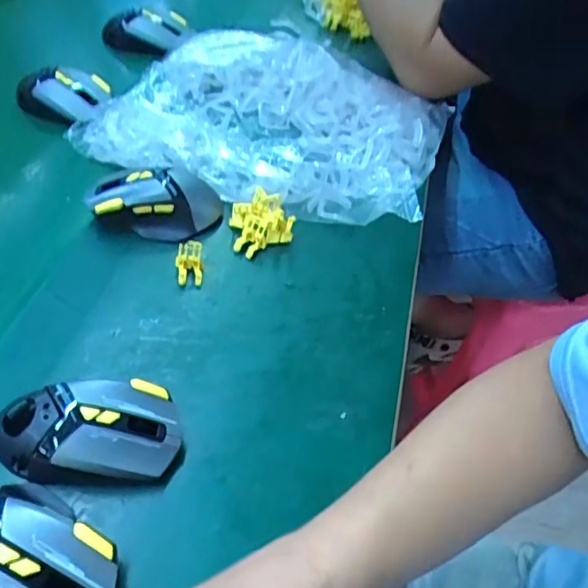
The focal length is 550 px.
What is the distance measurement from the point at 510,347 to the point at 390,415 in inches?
22.48

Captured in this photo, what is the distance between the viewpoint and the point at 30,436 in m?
0.325

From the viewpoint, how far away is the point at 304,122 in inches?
25.62

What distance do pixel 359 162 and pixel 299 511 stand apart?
37.9 cm

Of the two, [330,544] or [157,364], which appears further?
[157,364]

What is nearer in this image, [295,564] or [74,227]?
[295,564]

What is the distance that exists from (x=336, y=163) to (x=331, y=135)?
0.192 feet

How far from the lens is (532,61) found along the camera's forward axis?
0.721m

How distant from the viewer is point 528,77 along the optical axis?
0.758 meters

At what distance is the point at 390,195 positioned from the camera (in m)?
0.528

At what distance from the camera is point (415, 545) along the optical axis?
309 mm

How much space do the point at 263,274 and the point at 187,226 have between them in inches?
3.29

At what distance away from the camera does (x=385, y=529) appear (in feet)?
0.967

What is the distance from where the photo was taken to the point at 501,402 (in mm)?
354

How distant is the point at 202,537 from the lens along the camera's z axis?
13.12 inches

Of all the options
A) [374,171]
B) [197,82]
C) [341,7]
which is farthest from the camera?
[341,7]

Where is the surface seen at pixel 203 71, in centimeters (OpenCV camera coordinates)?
(-11.4, -27.6, 69.3)

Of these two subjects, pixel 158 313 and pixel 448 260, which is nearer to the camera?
pixel 158 313

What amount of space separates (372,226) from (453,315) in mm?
545

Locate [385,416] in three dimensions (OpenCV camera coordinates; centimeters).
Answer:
(6.8, 9.1, 40.5)

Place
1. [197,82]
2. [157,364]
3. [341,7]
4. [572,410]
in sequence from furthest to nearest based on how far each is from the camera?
1. [341,7]
2. [197,82]
3. [157,364]
4. [572,410]

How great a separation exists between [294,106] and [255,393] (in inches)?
15.95

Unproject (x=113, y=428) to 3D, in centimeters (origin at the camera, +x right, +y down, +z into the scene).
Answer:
(-11.3, 8.4, 33.4)
